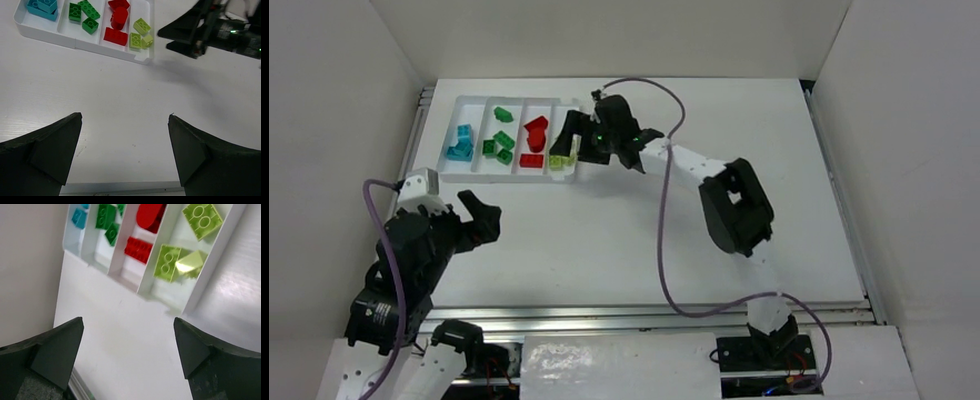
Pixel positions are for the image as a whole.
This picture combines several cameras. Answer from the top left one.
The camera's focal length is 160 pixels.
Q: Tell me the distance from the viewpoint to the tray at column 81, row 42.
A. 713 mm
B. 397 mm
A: B
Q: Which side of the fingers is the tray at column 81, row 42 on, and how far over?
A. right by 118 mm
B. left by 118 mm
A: B
